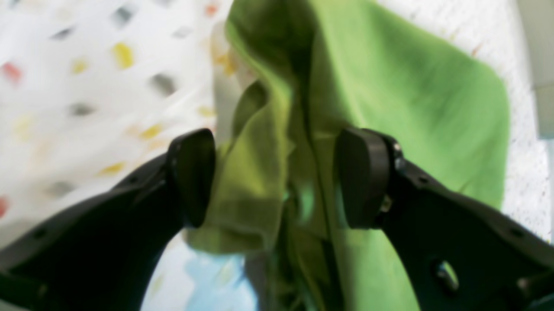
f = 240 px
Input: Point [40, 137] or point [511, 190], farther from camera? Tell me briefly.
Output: Point [511, 190] lies farther out.
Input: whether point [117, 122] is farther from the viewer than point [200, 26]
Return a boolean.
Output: False
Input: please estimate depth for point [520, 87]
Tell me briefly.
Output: I'd say 16.5 in.
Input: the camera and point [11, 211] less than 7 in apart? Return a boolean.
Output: True
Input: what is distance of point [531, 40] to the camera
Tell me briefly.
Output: 17.6 in.
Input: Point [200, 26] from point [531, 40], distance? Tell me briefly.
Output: About 25.0 in.
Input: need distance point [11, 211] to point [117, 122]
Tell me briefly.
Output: Around 2.2 in.
